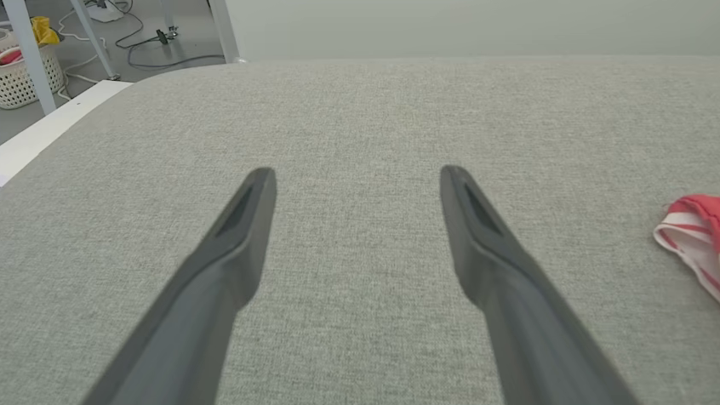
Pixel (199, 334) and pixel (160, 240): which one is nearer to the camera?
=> pixel (199, 334)
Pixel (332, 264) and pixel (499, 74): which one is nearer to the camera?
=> pixel (332, 264)
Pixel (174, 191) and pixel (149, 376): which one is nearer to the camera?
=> pixel (149, 376)
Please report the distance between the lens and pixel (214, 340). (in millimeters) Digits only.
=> 70
